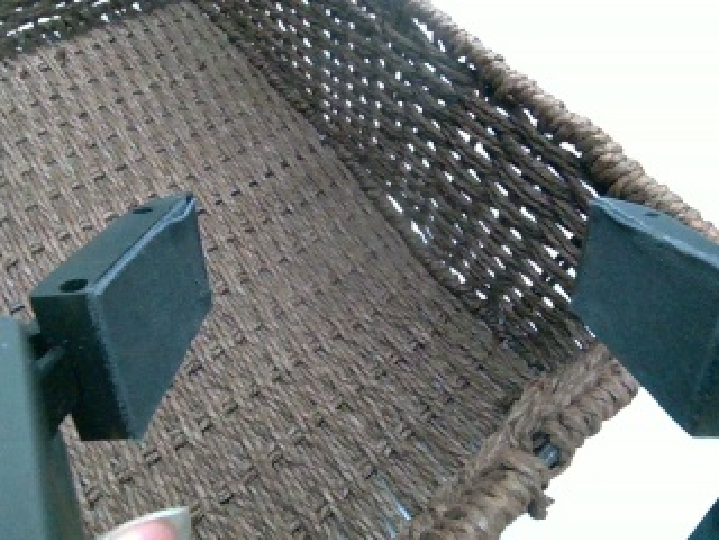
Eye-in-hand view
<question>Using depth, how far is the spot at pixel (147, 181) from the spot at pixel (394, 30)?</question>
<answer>157 millimetres</answer>
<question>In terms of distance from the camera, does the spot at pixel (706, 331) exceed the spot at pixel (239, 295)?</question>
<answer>nope</answer>
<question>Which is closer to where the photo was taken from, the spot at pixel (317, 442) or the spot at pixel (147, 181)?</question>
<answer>the spot at pixel (317, 442)</answer>
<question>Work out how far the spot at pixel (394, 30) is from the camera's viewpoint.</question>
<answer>199 millimetres</answer>
